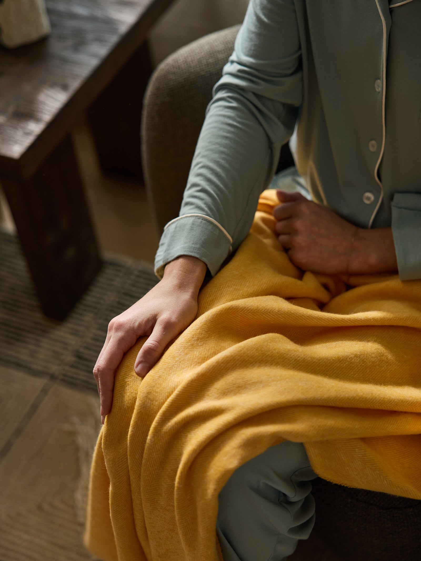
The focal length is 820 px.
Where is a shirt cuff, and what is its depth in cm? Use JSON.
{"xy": [192, 243], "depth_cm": 101.5}
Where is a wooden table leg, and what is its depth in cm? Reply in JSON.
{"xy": [121, 117], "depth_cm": 175.7}
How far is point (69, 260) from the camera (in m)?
1.64
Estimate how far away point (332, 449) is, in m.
0.93
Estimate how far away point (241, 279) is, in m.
1.01
